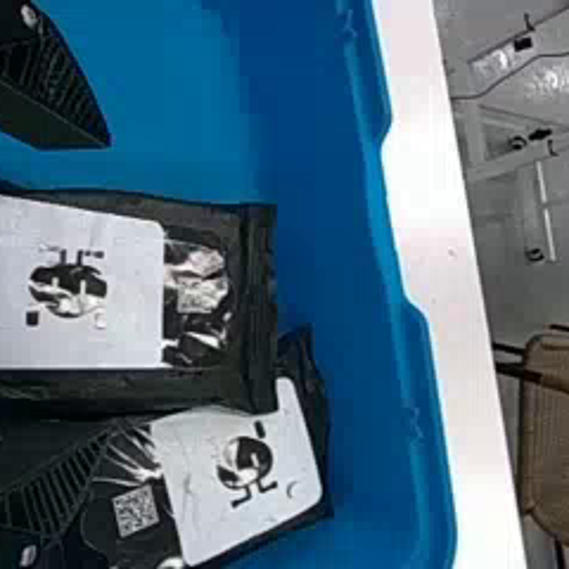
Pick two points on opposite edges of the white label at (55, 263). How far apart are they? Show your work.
Real size ≈ 5.5 cm
Endpoints: (55, 205), (55, 366)
Apparent size = 366 − 205 = 161 px
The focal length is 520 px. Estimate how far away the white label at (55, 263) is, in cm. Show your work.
Distance from the camera = focal length × real size ÷ apparent size = 520 × 5.5 ÷ 161 = 17.8 cm
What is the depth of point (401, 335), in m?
0.228
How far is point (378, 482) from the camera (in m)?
0.237
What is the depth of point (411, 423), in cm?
22.5
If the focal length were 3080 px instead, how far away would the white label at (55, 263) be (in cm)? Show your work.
Distance from the camera = focal length × real size ÷ apparent size = 3080 × 5.5 ÷ 161 = 105.2 cm
